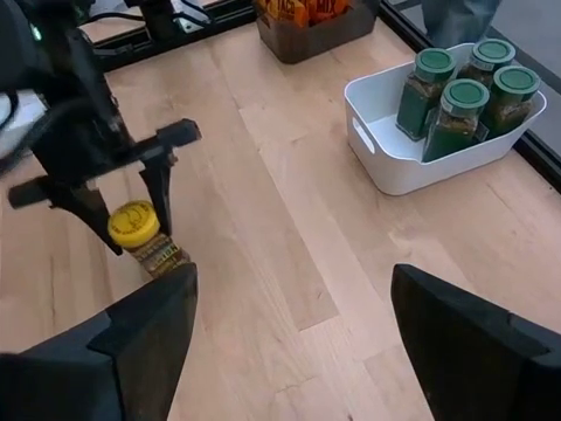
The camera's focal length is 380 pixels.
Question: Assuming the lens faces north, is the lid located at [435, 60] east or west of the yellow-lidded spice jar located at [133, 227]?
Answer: East

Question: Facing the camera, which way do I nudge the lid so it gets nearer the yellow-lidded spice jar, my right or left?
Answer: Right

